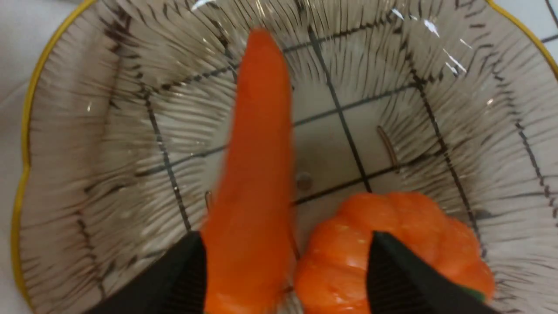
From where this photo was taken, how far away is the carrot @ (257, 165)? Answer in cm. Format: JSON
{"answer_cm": 17.2}
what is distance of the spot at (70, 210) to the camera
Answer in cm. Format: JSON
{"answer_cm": 18.0}
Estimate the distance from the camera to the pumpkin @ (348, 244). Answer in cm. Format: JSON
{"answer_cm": 15.7}
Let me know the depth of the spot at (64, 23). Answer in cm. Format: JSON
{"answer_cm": 17.4}
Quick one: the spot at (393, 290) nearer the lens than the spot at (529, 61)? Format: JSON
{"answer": true}
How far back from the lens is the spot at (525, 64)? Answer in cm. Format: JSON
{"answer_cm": 24.1}
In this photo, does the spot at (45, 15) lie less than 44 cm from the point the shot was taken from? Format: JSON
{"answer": true}
